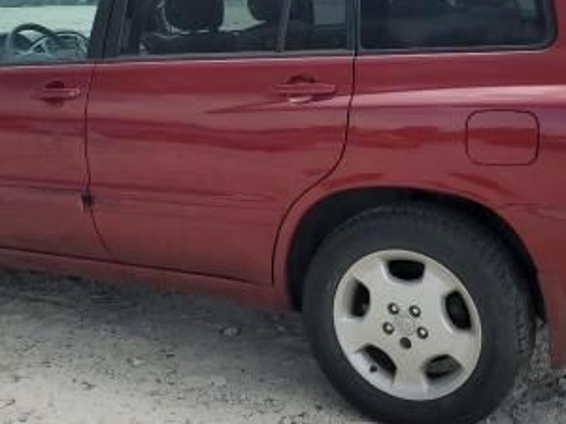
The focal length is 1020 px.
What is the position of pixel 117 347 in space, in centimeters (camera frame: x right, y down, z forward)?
(-68, 56, 420)

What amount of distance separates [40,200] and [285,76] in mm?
1186

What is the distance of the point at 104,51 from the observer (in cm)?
385

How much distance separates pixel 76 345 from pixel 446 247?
176 centimetres

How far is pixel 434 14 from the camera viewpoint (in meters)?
3.28

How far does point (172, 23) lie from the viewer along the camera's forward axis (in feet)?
12.3

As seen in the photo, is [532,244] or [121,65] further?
[121,65]

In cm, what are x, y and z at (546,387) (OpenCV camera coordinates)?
(96, 64, 377)

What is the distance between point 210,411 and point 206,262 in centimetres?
53

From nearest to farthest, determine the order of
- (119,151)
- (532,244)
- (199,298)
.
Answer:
(532,244), (119,151), (199,298)

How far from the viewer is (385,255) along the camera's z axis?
3.32 meters

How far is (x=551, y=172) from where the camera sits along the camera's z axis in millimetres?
3018

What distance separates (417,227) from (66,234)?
1.47 m

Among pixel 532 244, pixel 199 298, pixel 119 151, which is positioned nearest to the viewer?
pixel 532 244

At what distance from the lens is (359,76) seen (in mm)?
3317

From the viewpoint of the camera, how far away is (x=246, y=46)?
3.57m

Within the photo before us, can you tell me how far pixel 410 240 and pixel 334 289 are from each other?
1.10 feet

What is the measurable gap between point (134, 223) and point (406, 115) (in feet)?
3.80

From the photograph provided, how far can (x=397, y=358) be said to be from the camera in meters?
3.39

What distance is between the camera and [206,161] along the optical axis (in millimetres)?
3559

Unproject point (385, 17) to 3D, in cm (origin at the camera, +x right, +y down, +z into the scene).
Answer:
(34, -64, 335)

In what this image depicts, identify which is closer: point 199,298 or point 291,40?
point 291,40
